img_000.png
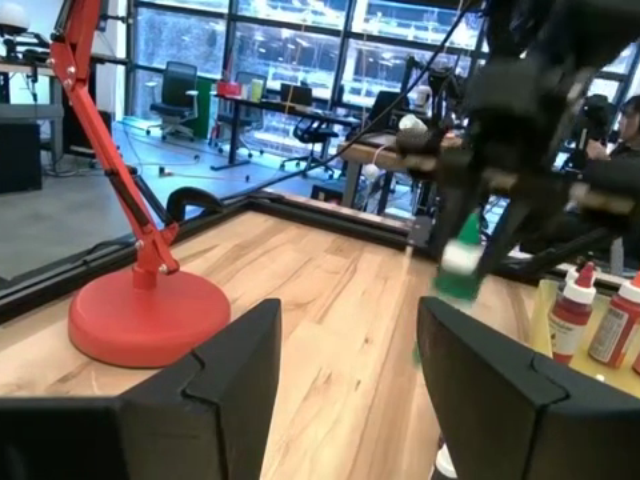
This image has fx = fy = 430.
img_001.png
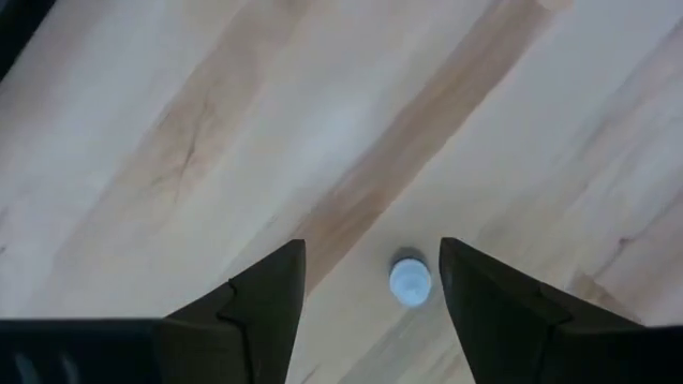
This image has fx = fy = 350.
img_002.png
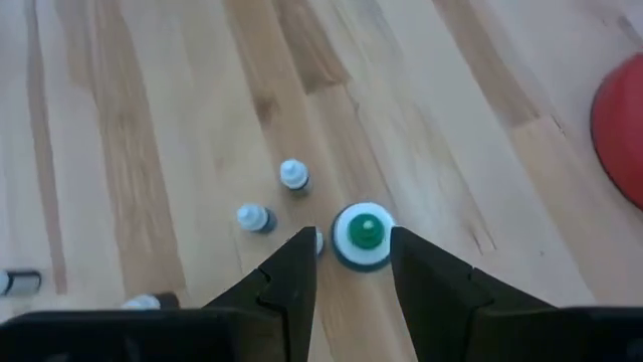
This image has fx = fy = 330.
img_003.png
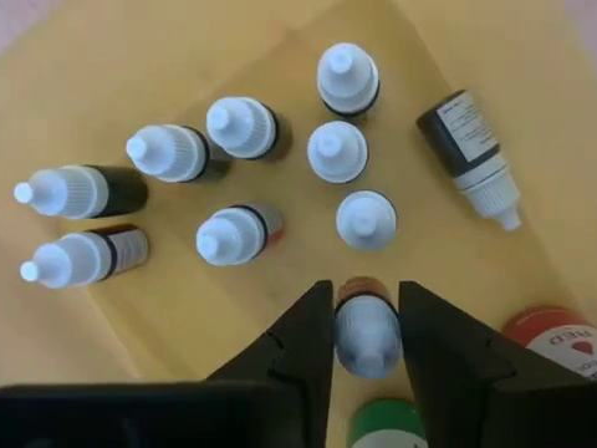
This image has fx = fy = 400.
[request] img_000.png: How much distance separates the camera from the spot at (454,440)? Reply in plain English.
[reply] The spot at (454,440) sits 0.3 feet from the camera.
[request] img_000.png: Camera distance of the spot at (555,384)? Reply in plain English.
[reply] The estimated depth of the spot at (555,384) from the camera is 0.2 feet.
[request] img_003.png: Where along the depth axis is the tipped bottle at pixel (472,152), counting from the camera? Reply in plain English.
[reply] The picture puts the tipped bottle at pixel (472,152) at a depth of 0.4 feet.
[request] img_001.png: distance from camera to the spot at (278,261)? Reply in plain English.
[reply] The distance from the camera to the spot at (278,261) is 0.3 feet.
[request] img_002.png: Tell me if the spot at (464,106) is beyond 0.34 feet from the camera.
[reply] Yes.
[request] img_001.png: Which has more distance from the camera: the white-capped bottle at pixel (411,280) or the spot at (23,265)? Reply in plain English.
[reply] Of the spot at (23,265) and the white-capped bottle at pixel (411,280), the one sitting further away is the spot at (23,265).
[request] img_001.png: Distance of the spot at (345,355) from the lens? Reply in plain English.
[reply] The scene depth at the spot at (345,355) is 0.6 feet.
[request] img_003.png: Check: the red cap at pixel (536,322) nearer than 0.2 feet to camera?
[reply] No.
